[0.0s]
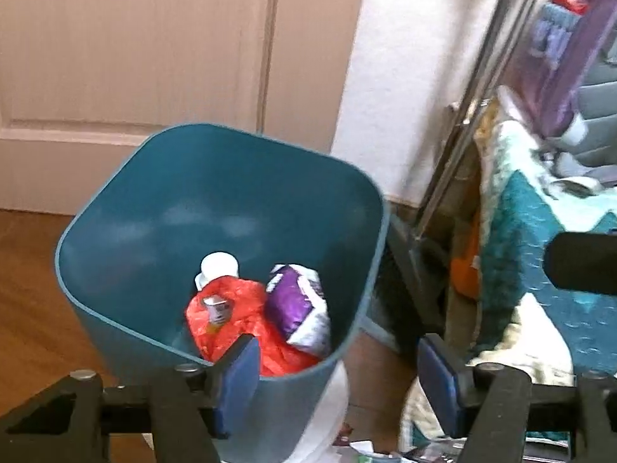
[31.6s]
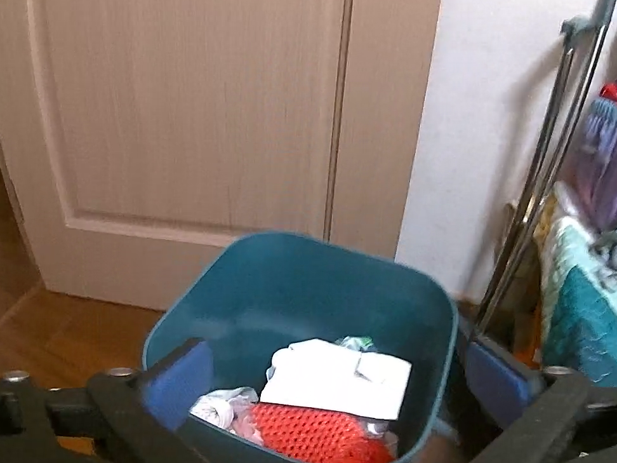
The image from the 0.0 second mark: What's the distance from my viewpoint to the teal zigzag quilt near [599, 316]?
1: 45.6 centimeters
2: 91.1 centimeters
1
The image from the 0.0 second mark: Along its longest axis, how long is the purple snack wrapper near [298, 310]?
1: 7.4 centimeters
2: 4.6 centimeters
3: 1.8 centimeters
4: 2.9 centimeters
1
